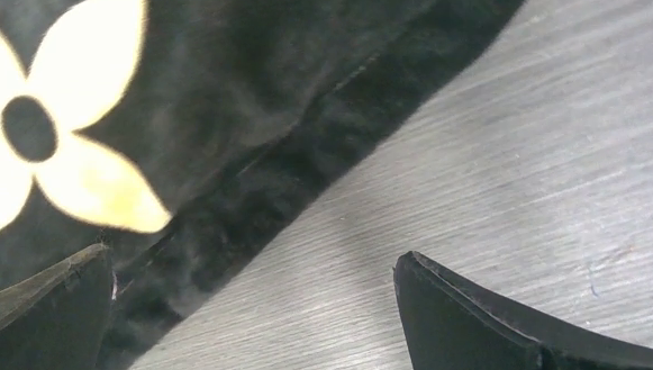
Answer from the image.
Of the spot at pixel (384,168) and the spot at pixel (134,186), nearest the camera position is the spot at pixel (134,186).
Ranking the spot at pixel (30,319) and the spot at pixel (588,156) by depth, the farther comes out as the spot at pixel (588,156).
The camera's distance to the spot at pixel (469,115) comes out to 26.0 centimetres.
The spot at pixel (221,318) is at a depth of 28.1 centimetres.
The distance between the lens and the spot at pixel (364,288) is 26.8 centimetres.
